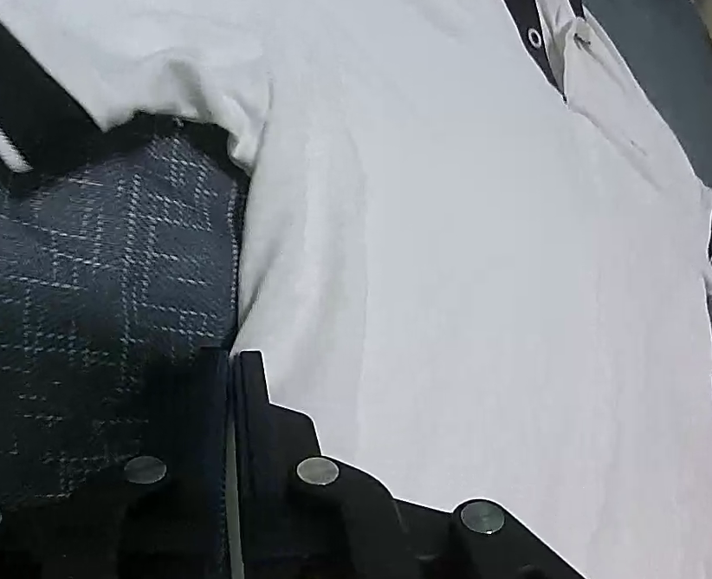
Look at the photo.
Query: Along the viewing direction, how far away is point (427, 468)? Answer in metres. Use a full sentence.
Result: From where the picture was taken, point (427, 468) is about 0.156 metres away.
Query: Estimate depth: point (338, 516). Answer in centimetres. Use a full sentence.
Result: The camera sees point (338, 516) at a depth of 7.5 centimetres.
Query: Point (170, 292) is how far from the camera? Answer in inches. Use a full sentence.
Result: The camera is separated from point (170, 292) by 4.5 inches.
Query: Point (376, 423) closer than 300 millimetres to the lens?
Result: yep
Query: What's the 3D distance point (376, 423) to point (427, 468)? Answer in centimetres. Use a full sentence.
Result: Measured in 3D, the distance from point (376, 423) to point (427, 468) is 2.6 centimetres.
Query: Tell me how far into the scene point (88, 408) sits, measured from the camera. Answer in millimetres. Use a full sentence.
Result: The depth of point (88, 408) is 96 millimetres.
